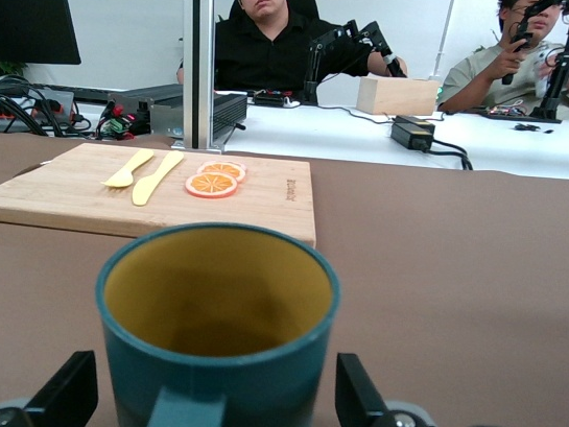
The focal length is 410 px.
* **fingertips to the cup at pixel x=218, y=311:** 26 mm
